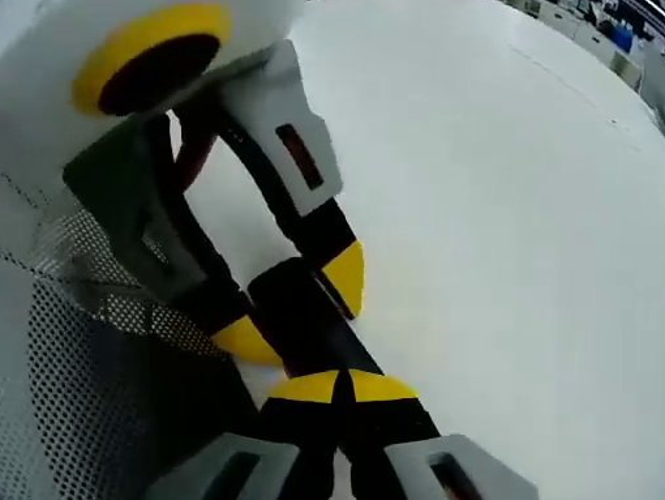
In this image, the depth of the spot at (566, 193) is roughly 17.9 cm.
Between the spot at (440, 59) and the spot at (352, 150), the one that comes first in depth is the spot at (352, 150).
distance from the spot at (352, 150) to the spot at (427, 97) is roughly 11.6 cm
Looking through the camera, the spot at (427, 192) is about 18.6 cm away.
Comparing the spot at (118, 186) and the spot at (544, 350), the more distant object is the spot at (544, 350).
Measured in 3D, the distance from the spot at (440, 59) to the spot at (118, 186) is 38.3 cm.
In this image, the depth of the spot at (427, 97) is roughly 24.1 cm.
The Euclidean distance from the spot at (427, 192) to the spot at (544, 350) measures 13.8 cm.
